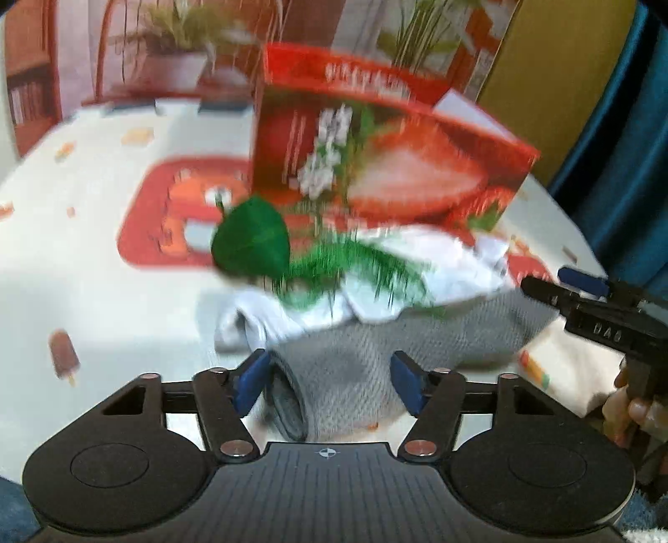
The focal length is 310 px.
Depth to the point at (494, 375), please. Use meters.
0.216 meters.
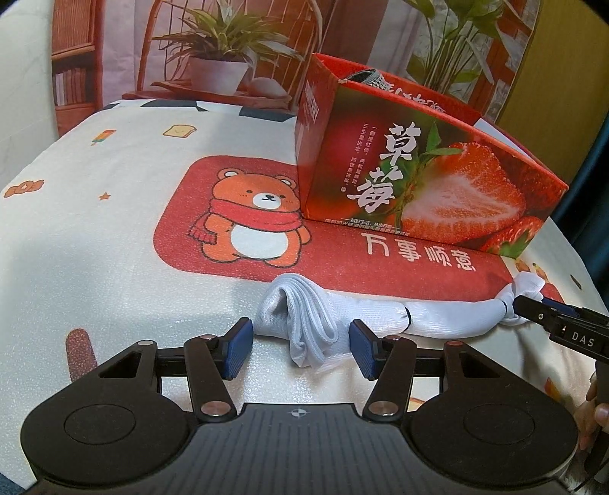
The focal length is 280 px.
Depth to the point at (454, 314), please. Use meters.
0.191 meters.
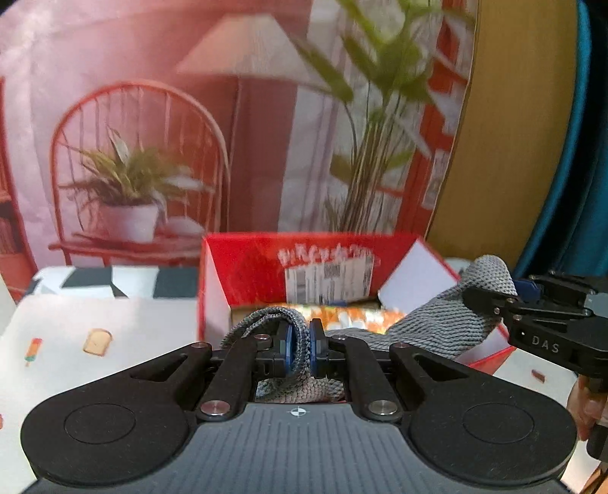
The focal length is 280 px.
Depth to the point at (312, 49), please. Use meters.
0.409 meters.
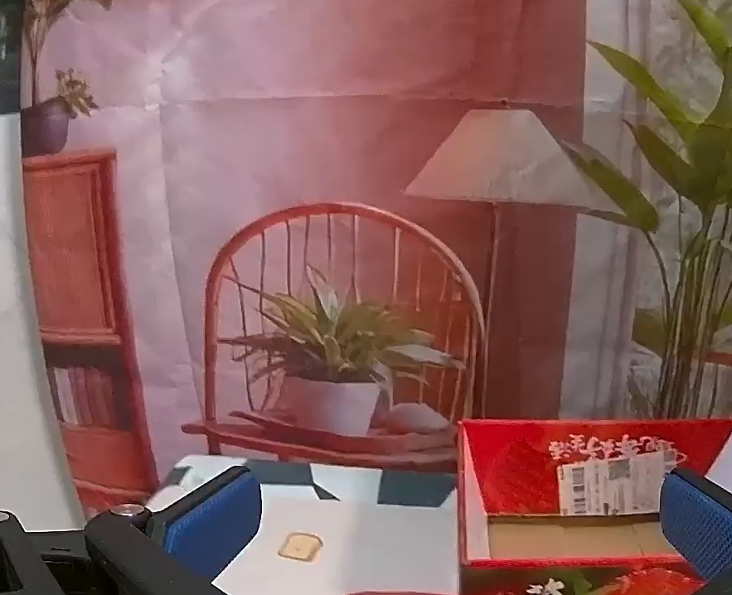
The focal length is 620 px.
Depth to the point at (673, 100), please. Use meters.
0.693 meters.
